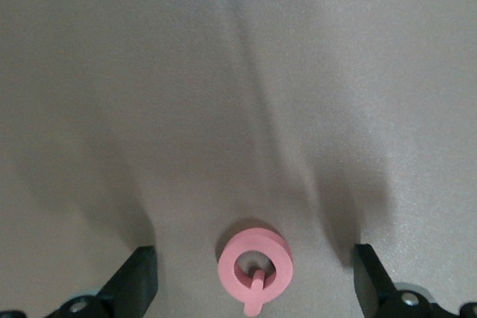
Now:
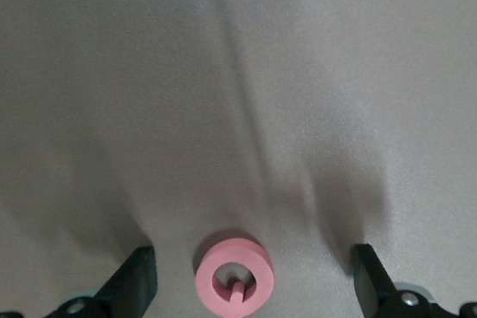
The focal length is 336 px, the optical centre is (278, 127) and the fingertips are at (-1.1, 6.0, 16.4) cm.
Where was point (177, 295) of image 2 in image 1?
[200, 281]
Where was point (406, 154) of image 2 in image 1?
[422, 146]
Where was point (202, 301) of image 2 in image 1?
[224, 287]
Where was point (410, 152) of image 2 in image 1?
[426, 144]
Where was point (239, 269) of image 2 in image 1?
[259, 258]
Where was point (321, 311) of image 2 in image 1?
[340, 300]
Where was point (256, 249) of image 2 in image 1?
[275, 238]
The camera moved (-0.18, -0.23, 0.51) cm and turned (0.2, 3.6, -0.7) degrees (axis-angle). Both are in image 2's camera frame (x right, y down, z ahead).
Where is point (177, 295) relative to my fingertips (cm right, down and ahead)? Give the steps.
Match in image 1: (200, 281)
Lens distortion: small
Without the rotation = (200, 281) rotated by (-0.2, -3.6, 0.7) degrees = (175, 284)
Parallax in y = 284 - 295 = -11 px
Pixels from centre = 284 - 127 = 157 px
Depth = (focal length · move down - pixels from centre · move ahead) / parallax = (336 · (-0.23) - 157 · 0.51) / (-11) = (-77.28 - 80.07) / (-11) = -157.35 / (-11) = 14.3 cm
Right of the camera = (x - centre x) · depth / focal length = (177 - 278) · 14.3 / 336 = -4.3 cm
Down from the camera = (y - centre y) · depth / focal length = (295 - 127) · 14.3 / 336 = 7.2 cm
Offset = (right, down, depth) - fingertips = (-4.3, 7.2, 14.3) - (-1.1, 6.0, 16.4) = (-3.2, 1.2, -2.1) cm
Between the fingers? maybe
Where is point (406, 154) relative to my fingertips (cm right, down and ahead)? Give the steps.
Match in image 1: (422, 146)
Lens distortion: small
Without the rotation = (422, 146) rotated by (-0.2, -3.6, 0.7) degrees = (397, 148)
Parallax in x = 397 - 406 = -9 px, too small to triangulate
Depth ≈ 14.4 cm
Right of the camera = (x - centre x) · depth / focal length = (406 - 278) · 14.4 / 336 = 5.5 cm
Down from the camera = (y - centre y) · depth / focal length = (154 - 127) · 14.4 / 336 = 1.2 cm
Offset = (right, down, depth) - fingertips = (5.5, 1.2, 14.4) - (-1.1, 6.0, 16.4) = (6.6, -4.8, -2.0) cm
Between the fingers? no
